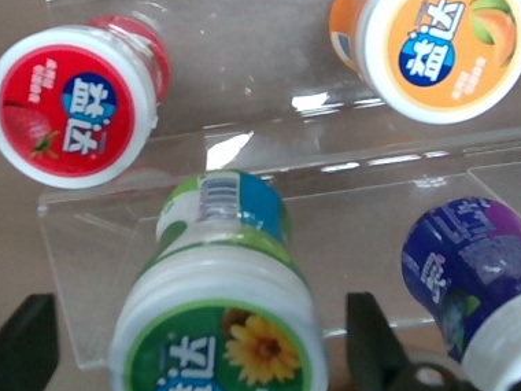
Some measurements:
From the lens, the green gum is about 12.5 cm away.
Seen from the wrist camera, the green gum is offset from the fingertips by 0.5 cm to the right.
